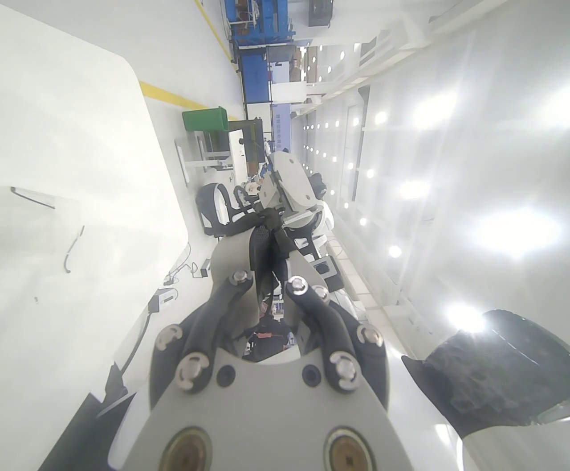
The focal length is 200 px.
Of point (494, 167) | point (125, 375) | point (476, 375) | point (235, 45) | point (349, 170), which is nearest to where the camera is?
point (476, 375)

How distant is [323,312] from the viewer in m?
0.079

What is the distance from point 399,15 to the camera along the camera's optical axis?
3894mm

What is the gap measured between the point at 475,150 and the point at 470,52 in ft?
5.252

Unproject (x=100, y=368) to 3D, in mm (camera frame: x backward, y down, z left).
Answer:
(-402, 271, 352)

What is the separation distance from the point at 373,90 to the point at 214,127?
5.178 m

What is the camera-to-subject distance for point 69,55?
0.385 meters

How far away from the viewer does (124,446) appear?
380 millimetres

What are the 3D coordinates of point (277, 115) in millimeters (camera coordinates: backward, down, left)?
(-6150, -3657, -108)

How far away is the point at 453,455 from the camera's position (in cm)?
32.6

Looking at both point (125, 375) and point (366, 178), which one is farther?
point (366, 178)

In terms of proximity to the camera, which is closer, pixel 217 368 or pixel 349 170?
pixel 217 368

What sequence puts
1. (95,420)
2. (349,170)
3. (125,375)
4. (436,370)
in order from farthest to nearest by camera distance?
1. (349,170)
2. (125,375)
3. (95,420)
4. (436,370)

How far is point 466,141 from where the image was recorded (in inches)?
133.67

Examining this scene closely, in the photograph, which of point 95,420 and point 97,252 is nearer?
point 97,252

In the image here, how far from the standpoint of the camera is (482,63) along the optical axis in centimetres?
312.2

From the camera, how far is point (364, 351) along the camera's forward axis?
0.229 feet

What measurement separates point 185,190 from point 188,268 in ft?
2.885

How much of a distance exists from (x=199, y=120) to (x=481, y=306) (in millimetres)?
5203

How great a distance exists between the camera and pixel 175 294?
6.025 feet

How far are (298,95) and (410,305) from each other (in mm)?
6535

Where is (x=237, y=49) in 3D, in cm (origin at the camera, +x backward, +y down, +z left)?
(-490.7, -455.3, 90.3)

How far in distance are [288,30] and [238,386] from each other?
630.5cm
